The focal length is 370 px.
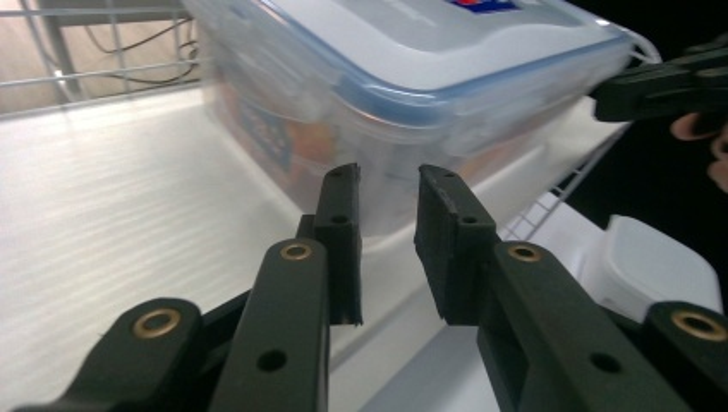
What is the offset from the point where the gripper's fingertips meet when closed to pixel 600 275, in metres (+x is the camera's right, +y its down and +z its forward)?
(0.280, 0.083, 0.343)

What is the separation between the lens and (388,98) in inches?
3.65

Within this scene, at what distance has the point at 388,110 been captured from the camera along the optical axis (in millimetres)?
93

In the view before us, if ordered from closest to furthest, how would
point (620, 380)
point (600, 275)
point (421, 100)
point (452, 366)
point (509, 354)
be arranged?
point (620, 380), point (509, 354), point (421, 100), point (452, 366), point (600, 275)

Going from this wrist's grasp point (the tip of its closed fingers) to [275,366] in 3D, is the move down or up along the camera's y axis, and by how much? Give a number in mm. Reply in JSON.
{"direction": "down", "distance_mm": 21}

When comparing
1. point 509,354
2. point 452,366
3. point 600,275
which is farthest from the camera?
point 600,275

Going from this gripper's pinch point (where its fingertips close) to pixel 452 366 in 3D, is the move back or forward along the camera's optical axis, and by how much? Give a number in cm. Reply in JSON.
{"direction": "forward", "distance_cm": 22.3}

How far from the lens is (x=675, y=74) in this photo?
20.6 centimetres

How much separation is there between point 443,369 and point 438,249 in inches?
11.09

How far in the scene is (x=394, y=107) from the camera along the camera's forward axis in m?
0.093

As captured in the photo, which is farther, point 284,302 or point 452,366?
point 452,366

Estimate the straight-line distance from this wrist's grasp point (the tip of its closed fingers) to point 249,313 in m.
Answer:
0.062

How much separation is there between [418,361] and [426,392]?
26 millimetres

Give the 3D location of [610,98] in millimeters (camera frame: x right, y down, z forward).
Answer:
(142, -62, 213)

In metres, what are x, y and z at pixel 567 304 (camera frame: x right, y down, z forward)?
(0.032, 0.016, 0.058)

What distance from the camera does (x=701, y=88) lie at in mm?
206

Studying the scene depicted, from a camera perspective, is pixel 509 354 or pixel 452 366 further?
pixel 452 366

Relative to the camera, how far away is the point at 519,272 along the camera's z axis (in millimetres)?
66

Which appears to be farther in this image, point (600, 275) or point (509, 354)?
point (600, 275)

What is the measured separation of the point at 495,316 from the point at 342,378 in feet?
0.810

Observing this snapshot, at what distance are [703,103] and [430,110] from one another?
208 mm

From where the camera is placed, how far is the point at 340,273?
81mm

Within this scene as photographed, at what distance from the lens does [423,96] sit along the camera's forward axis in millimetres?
94

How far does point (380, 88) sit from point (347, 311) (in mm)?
55

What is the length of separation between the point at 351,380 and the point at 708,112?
0.292m

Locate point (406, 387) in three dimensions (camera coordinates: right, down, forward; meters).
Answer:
(0.035, 0.152, 0.311)

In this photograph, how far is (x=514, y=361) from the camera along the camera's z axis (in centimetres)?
6.8
